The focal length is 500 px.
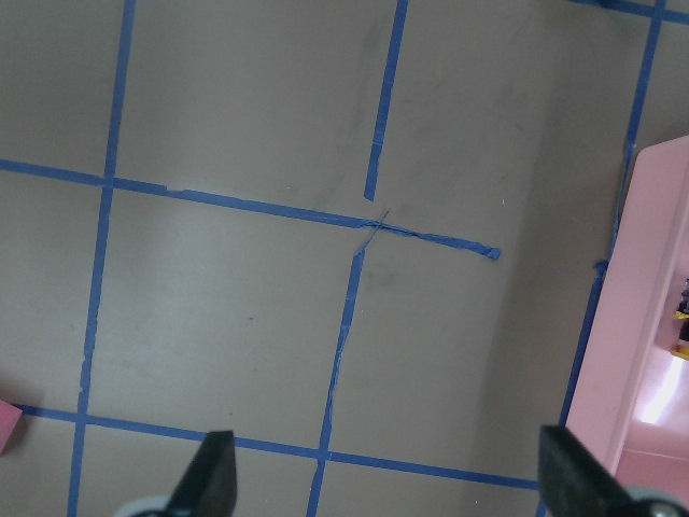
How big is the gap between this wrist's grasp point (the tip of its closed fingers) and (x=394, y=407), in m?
0.355

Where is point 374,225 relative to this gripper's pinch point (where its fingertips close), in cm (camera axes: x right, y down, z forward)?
(1.5, -9.1, 31.7)

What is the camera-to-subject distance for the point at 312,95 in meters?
0.461

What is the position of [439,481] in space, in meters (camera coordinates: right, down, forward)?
(0.096, 0.228, 0.513)

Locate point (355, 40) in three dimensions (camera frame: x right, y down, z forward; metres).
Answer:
(0.009, -0.200, 0.455)

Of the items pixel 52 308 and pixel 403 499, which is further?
pixel 403 499

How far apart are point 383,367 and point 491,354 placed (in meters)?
0.108

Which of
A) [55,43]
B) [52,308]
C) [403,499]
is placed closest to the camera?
[55,43]

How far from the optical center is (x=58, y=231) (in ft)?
1.547

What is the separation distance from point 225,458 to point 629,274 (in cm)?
42.3

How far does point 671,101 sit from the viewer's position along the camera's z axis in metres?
0.469

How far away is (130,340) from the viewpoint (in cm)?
48.7

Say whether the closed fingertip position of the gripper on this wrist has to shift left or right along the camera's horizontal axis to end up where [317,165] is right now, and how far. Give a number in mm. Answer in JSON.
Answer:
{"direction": "left", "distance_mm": 39}

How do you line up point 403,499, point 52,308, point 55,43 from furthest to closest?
point 403,499
point 52,308
point 55,43

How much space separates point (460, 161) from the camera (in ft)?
1.546

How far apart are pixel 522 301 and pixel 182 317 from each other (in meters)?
0.332

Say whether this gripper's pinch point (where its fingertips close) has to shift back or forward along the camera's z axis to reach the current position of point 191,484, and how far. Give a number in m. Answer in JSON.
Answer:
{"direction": "back", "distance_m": 0.045}

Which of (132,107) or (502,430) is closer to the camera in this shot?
(132,107)

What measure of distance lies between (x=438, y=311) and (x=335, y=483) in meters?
0.205

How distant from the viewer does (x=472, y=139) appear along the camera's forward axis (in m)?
0.469

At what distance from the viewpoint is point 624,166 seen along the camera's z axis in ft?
1.560

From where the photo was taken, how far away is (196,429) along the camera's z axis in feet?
1.641

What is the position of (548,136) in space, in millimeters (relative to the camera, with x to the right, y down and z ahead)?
(191, -117, 470)

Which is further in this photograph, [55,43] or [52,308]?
[52,308]

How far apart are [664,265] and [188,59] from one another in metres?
0.441

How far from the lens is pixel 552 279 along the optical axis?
48.8 cm

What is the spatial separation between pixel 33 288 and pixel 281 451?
0.948ft
